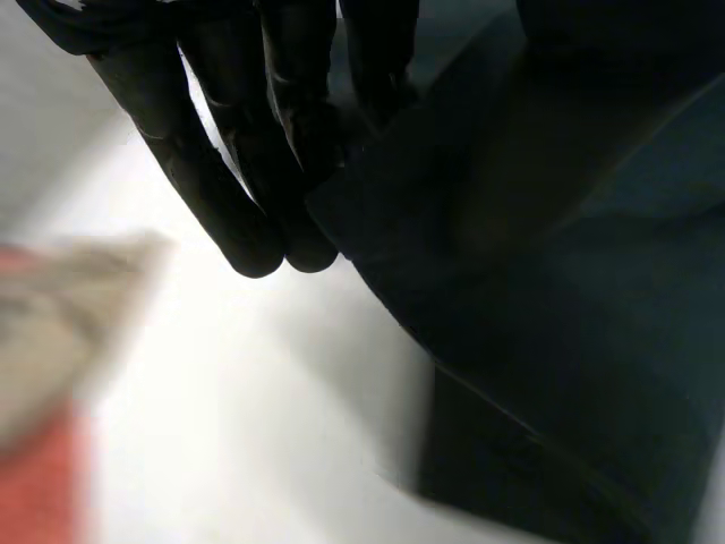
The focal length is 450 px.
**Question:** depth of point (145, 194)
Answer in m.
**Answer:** Close to 0.497m.

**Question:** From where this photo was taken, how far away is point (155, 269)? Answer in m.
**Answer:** The camera is 0.383m from point (155, 269).

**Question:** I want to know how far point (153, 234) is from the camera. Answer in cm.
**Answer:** Depth: 43.3cm.

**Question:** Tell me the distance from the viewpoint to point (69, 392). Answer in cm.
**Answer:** Approximately 32.5cm.

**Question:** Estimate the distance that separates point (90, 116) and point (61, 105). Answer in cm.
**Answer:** My estimate is 3.3cm.

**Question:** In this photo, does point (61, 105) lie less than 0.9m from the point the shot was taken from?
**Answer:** Yes

